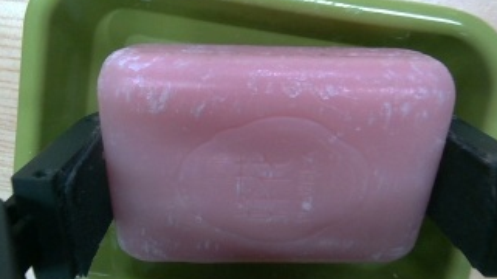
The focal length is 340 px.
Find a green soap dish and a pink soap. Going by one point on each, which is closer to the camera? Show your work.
Green soap dish: pixel (112, 2), depth ≈ 9.5 cm
Pink soap: pixel (274, 143), depth ≈ 7.0 cm
Compare the depths: 7.0 < 9.5
Closer to the camera: pink soap
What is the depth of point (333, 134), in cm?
6.9
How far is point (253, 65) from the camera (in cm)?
6.7
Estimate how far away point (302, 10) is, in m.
0.082
